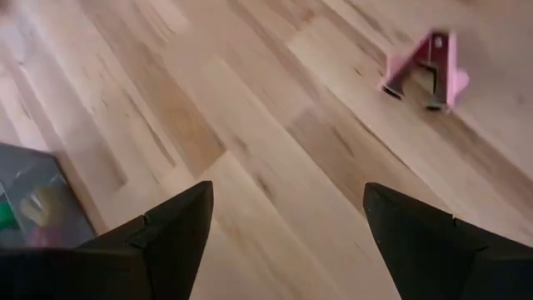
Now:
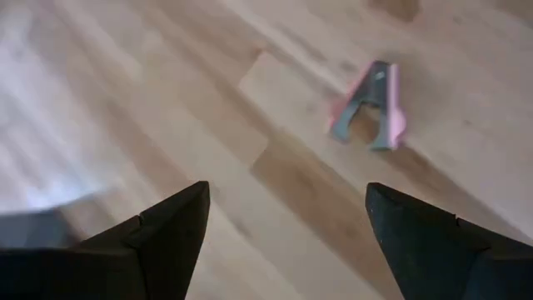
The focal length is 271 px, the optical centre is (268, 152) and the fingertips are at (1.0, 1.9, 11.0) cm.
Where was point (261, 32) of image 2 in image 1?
out of view
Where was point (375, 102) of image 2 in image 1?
[431, 67]
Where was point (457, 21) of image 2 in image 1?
out of view
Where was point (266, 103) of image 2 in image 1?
[313, 63]
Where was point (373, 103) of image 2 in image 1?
[430, 68]
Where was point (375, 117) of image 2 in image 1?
[431, 79]
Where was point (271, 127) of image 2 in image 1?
[315, 84]
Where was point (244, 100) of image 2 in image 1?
[291, 58]
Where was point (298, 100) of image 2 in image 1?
[347, 62]
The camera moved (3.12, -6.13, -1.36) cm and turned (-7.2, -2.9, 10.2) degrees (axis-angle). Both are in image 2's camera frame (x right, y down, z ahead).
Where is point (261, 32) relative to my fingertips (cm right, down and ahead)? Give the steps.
Same point in image 1: out of view, so can't triangulate
Estimated depth ≈ 20.4 cm
Right of the camera = (x - centre x) × depth / focal length = (261 - 268) × 20.4 / 271 = -0.5 cm
Down from the camera = (y - centre y) × depth / focal length = (32 - 152) × 20.4 / 271 = -9.0 cm
Offset = (right, down, depth) - fingertips = (-0.5, -9.0, 20.4) - (1.0, 1.9, 11.0) = (-1.5, -10.9, 9.4) cm
Would closing now pinch that exact spot? no
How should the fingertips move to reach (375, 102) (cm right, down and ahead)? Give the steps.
Same point in image 1: (431, 67)
Lens distortion: small
Without the rotation = (431, 67) rotated by (7.2, 2.9, -10.2) degrees = (438, -8)
Shift in y = -8 - 102 = -110 px
Pixels from centre = -8 - 152 = -160 px
Depth = (focal length × move down - pixels from centre × move ahead) / shift = (271 × (-6.13) - (-160) × (-1.36)) / (-110) = (-1661.23 - 217.6) / (-110) = -1878.83 / (-110) = 17.1 cm
Right of the camera = (x - centre x) × depth / focal length = (375 - 268) × 17.1 / 271 = 6.8 cm
Down from the camera = (y - centre y) × depth / focal length = (102 - 152) × 17.1 / 271 = -3.2 cm
Offset = (right, down, depth) - fingertips = (6.8, -3.2, 17.1) - (1.0, 1.9, 11.0) = (5.8, -5.1, 6.1) cm
Would closing now pinch that exact spot? no
